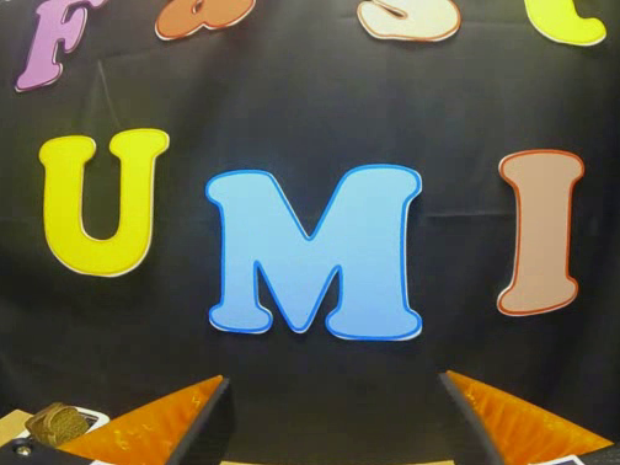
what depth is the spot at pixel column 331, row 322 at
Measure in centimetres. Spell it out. Fifty-eight centimetres
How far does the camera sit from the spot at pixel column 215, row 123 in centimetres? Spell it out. Sixty-two centimetres
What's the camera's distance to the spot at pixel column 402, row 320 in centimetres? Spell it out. Fifty-six centimetres
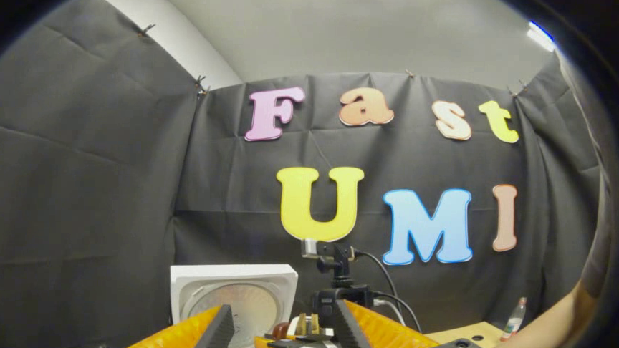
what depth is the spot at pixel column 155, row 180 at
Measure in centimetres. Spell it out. Eighty-four centimetres
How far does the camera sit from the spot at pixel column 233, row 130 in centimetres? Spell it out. One hundred eight centimetres
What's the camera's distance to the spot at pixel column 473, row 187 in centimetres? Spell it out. Eighty centimetres
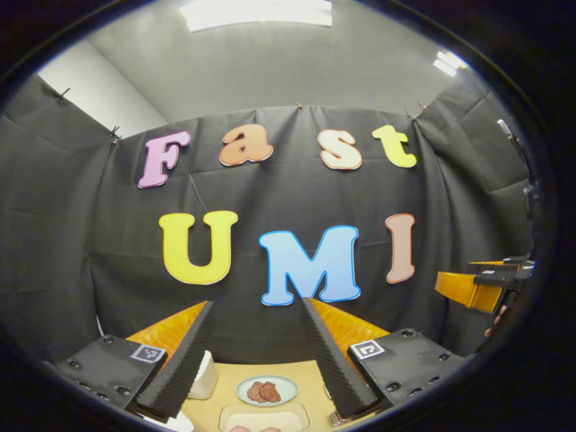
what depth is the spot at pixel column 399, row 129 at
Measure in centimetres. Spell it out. Eighty-seven centimetres
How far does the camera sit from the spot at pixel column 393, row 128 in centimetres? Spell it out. Eighty-six centimetres
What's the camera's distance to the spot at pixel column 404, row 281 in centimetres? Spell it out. Sixty-three centimetres
